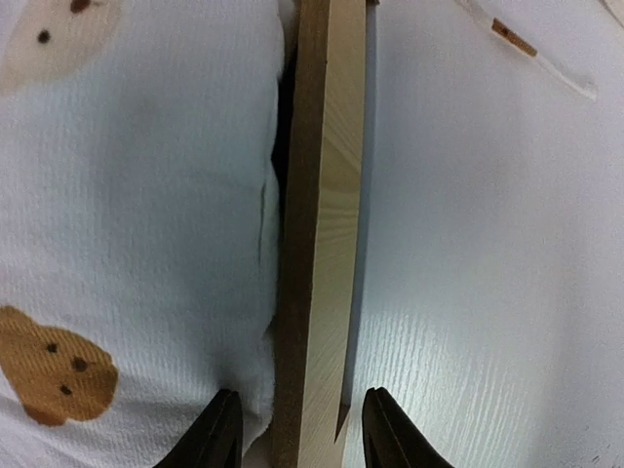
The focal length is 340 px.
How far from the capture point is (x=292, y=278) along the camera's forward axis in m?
0.097

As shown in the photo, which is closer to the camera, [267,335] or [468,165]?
[267,335]

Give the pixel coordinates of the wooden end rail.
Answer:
[322,224]

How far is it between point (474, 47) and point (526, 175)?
87 millimetres

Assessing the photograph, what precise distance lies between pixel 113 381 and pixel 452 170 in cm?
19.0

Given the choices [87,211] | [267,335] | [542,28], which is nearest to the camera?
[87,211]

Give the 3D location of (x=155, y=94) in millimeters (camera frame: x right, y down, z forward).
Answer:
(-39, -37, 76)

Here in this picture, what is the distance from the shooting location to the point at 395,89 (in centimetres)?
18.7

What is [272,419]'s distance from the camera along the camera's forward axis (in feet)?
0.324

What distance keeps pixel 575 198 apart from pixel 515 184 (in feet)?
0.138

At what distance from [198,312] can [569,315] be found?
0.204m

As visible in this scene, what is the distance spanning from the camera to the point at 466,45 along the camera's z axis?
0.171 meters

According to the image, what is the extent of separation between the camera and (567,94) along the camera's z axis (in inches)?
5.95

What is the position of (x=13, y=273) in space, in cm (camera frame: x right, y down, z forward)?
(-8.0, 1.1, 6.7)

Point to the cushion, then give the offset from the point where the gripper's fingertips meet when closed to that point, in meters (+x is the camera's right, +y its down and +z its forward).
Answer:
[146,195], offset (-0.040, -0.062, -0.014)

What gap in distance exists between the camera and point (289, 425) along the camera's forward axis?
0.315 ft

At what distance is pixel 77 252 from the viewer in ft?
0.241

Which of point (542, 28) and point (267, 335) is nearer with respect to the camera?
point (267, 335)

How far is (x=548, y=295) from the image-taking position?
0.161m
